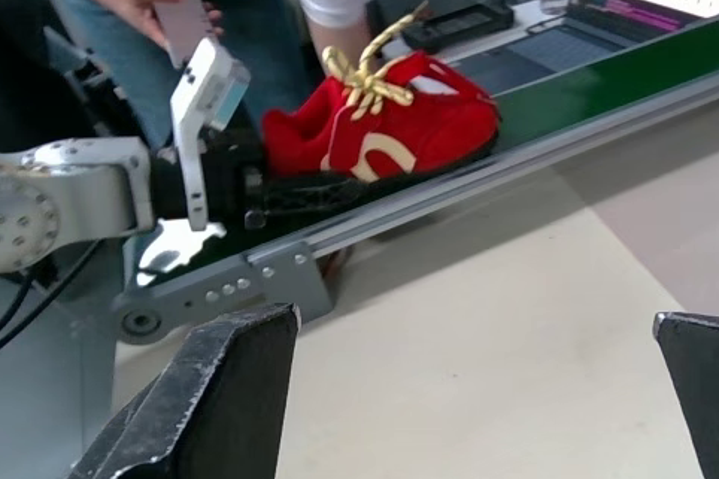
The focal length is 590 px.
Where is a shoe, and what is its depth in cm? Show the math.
Position in the image: (370, 129)
Edges: (269, 159), (464, 79)
Size in pixels = √((464 − 269)² + (159 − 79)²) = 211 px
Physical size ≈ 15.3 cm
Depth = focal length × physical size / size in pixels = 590 × 15.3 / 211 = 42.8 cm
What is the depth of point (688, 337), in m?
0.096
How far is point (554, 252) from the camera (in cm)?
42.4
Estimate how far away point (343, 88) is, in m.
0.419
